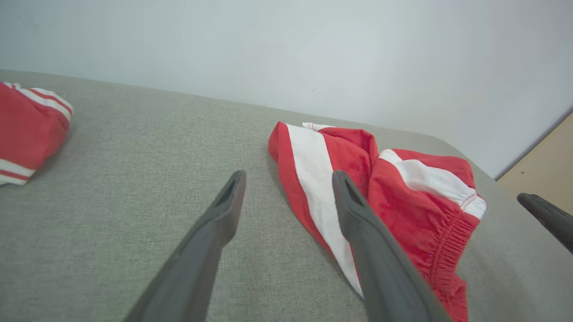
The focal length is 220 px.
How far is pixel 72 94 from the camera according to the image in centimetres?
25.7

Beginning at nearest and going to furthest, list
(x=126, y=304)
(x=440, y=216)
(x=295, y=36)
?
1. (x=126, y=304)
2. (x=440, y=216)
3. (x=295, y=36)

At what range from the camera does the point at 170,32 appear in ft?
1.367

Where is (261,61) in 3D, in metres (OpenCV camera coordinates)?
(-0.051, -0.211, 0.494)

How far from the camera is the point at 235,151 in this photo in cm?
25.1

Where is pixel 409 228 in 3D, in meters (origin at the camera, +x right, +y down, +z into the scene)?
(0.093, 0.054, 0.161)

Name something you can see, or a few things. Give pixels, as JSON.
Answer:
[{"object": "red garment", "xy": [27, 125]}]

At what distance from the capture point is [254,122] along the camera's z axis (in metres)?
0.320

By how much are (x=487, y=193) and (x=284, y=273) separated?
17.36 inches

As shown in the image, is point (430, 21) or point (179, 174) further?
point (430, 21)

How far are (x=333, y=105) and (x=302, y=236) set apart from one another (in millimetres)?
486

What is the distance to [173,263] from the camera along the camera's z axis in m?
0.061

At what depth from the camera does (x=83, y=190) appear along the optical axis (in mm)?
165

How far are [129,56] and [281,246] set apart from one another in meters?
0.473

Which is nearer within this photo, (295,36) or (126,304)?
(126,304)

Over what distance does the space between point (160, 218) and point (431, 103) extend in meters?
0.810

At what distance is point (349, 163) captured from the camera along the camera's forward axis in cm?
21.9

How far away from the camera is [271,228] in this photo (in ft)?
0.618
